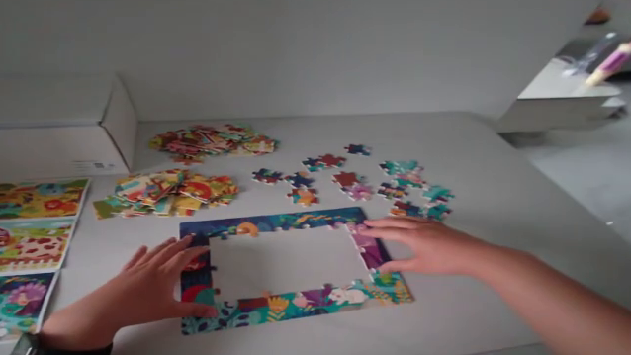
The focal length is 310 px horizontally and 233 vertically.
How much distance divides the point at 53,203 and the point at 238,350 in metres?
0.443

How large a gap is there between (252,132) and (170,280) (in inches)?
19.26

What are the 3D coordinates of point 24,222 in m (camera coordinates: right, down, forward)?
(-0.460, 0.088, 0.439)

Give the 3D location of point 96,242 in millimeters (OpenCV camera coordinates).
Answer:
(-333, 125, 424)

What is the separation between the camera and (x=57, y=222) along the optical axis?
447 millimetres

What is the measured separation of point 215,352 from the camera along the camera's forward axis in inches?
12.04

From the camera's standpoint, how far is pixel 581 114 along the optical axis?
2.371 meters

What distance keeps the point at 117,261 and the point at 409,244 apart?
0.412 meters

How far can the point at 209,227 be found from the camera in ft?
1.576

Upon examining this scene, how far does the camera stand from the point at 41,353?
0.213 metres

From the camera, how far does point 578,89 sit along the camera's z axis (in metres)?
2.060

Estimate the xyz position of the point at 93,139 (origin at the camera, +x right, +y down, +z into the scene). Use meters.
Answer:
(-0.522, -0.116, 0.731)

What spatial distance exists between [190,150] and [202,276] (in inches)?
14.31

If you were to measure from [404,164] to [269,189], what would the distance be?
301mm

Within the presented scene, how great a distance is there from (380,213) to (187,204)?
33.7 cm

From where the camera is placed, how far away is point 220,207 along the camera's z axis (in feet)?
1.711

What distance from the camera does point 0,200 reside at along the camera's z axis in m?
0.474

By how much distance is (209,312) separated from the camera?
1.133 ft
